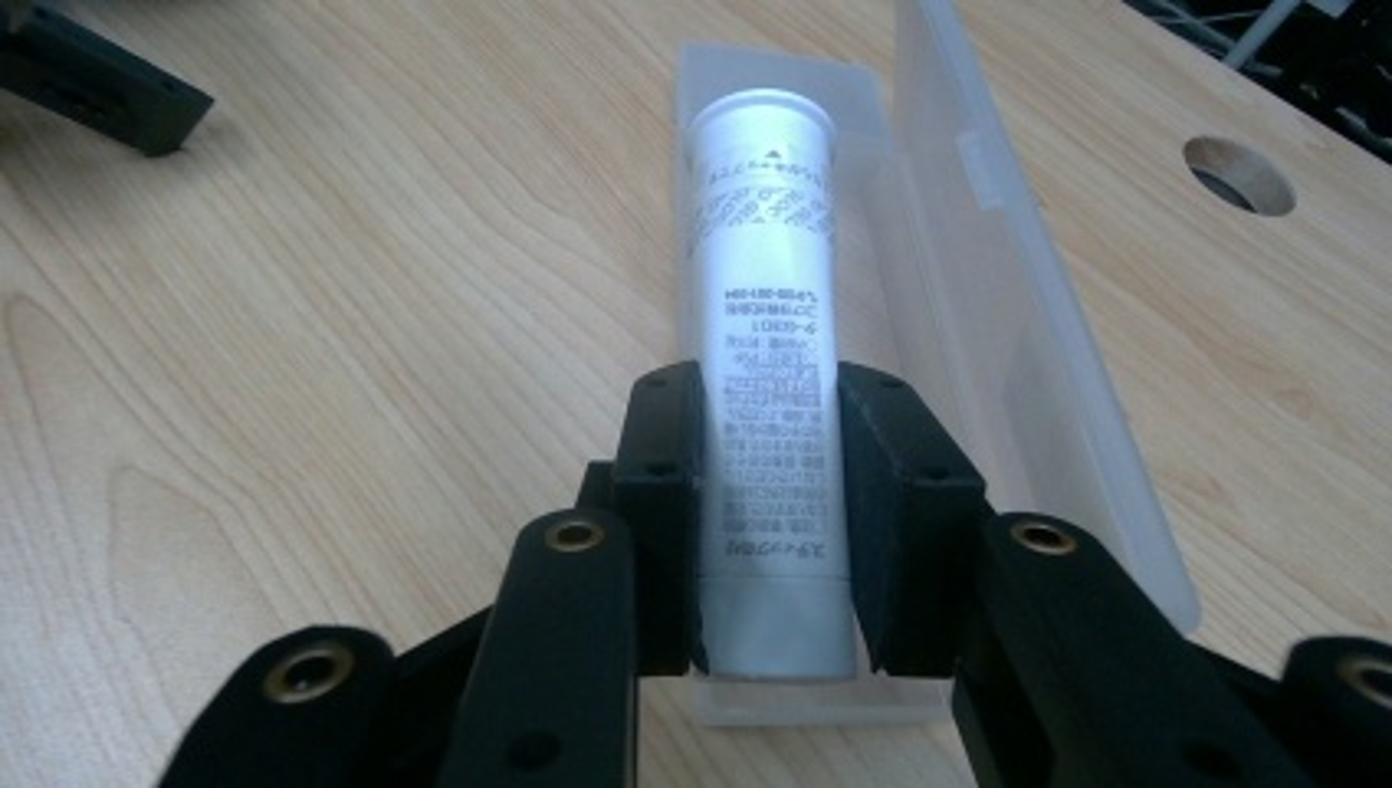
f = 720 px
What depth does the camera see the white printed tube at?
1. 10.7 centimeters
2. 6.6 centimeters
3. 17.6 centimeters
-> 1.
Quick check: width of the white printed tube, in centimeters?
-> 1.8 centimeters
